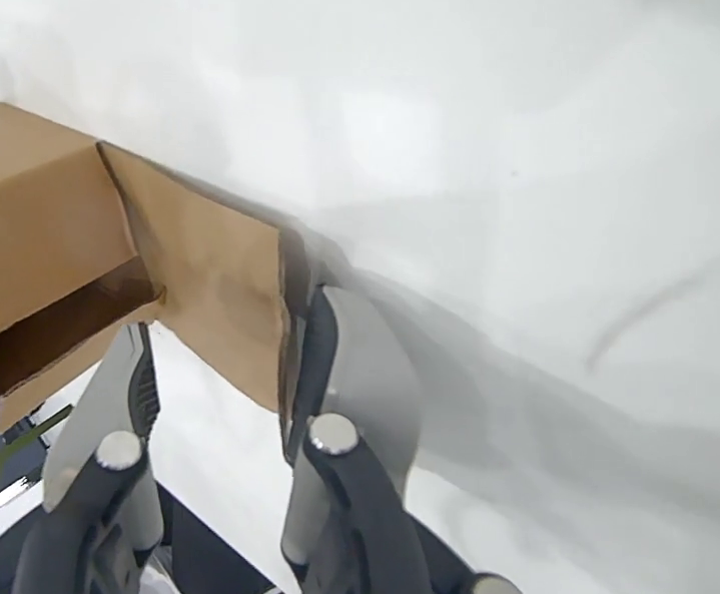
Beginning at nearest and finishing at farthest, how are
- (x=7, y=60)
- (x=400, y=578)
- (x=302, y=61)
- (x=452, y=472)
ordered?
(x=400, y=578)
(x=302, y=61)
(x=452, y=472)
(x=7, y=60)

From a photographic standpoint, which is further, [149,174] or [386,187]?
[149,174]

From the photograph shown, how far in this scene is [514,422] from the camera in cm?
10.5

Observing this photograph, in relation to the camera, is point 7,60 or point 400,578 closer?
point 400,578

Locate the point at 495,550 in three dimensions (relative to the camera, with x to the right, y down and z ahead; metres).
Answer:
(0.037, 0.069, 0.135)

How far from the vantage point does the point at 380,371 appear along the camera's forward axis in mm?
96

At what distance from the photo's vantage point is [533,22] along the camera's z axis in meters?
0.07

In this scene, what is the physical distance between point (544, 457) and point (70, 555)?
9.1 centimetres

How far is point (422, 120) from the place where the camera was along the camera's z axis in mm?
81

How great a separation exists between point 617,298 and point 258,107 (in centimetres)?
7.4

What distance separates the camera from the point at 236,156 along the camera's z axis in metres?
0.11

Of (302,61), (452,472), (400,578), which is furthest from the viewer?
(452,472)

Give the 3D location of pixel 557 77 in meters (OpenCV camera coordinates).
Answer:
(0.024, -0.028, 0.068)

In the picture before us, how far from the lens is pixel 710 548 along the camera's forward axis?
9.2 cm

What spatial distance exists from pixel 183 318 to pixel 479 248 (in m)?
0.11

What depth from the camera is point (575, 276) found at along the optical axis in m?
0.08

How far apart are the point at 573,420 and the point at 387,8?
0.253ft

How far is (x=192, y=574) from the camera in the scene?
0.72 meters

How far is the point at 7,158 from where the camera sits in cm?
12.8

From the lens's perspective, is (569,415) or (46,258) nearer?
(569,415)

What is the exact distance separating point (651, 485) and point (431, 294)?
0.05m

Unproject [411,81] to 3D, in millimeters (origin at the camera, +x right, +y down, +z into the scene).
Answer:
(7, -33, 79)
